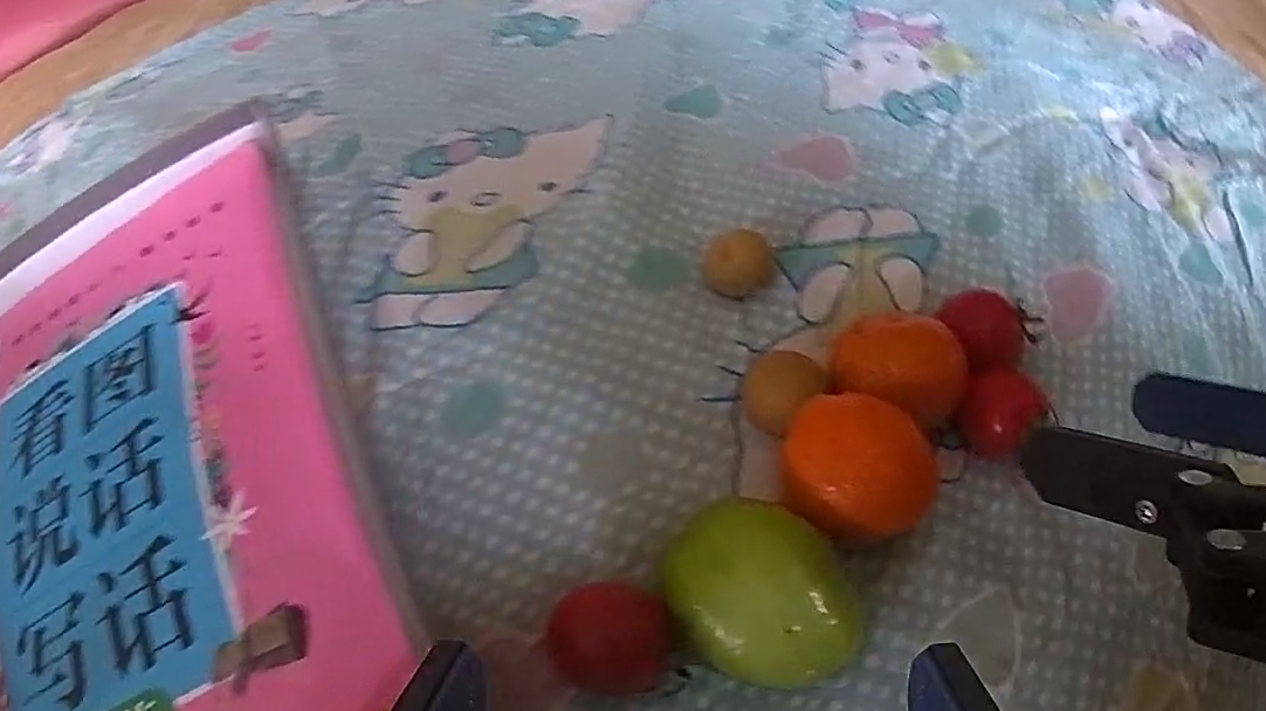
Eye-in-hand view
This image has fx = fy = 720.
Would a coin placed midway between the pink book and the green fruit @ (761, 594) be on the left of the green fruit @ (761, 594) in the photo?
Yes.
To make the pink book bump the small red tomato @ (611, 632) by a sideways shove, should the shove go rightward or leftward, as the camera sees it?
Rightward.
